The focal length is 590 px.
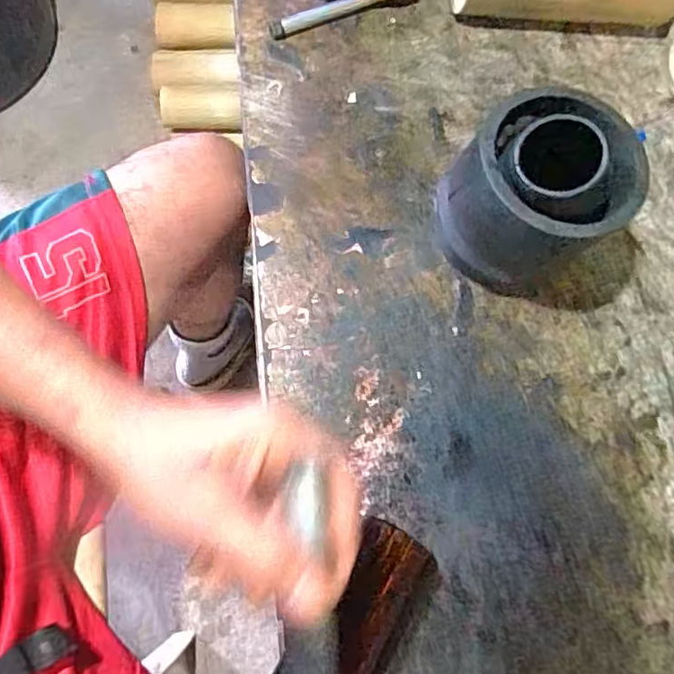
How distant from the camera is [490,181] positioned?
0.363m

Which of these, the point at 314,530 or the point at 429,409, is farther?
the point at 429,409

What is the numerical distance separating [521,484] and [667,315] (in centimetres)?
17.3

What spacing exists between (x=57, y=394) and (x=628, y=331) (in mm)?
396

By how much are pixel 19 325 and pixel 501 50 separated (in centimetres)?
44.2

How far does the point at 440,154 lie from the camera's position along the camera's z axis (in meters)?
0.473

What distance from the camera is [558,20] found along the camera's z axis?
0.504 m

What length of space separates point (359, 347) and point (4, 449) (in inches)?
10.43

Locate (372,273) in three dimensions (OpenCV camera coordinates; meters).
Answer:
(0.024, -0.048, 0.442)

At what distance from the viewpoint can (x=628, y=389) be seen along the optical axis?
1.486ft

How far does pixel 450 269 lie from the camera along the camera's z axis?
45.1 centimetres

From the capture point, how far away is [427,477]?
1.375 ft

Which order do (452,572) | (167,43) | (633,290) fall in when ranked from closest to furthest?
1. (452,572)
2. (633,290)
3. (167,43)

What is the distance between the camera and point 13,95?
950 millimetres

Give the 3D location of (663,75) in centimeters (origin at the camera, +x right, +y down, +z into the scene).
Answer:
(27.5, -22.5, 52.6)

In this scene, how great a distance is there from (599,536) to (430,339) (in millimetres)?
165

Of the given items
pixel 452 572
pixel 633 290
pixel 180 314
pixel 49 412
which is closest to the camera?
pixel 49 412

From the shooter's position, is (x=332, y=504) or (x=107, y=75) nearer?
(x=332, y=504)

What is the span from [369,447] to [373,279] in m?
0.121

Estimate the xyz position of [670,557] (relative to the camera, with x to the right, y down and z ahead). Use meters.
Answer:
(0.213, 0.141, 0.430)

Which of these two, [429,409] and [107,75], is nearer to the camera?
[429,409]

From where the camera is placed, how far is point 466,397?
43.5 cm

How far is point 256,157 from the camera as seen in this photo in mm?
452
